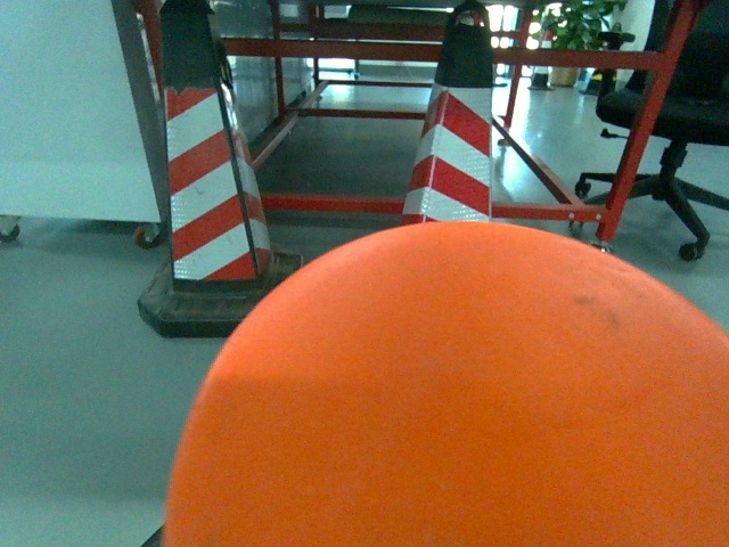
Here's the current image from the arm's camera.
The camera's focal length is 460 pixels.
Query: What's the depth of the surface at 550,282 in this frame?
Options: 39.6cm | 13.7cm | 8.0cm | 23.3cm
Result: 8.0cm
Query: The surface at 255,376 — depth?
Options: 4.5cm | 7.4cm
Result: 7.4cm
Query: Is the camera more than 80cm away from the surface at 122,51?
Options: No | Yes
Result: Yes
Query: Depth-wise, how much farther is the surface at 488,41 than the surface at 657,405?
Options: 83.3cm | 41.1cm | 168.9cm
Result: 83.3cm
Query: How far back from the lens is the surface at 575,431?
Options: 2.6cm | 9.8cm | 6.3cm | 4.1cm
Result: 6.3cm
